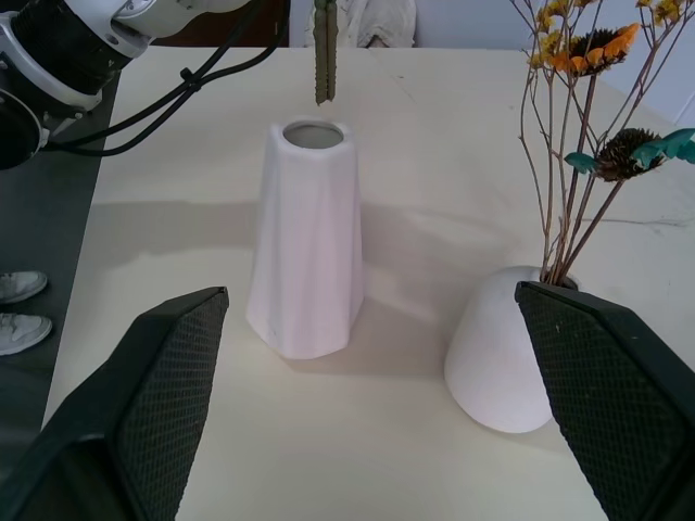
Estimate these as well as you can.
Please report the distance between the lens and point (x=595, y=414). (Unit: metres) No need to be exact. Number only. 0.07
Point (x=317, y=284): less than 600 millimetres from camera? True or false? true
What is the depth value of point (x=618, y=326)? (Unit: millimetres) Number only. 71
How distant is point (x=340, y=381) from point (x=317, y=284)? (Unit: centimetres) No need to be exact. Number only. 7
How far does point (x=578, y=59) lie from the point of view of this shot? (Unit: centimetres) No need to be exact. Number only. 20
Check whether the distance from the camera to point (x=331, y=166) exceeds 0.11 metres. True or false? true
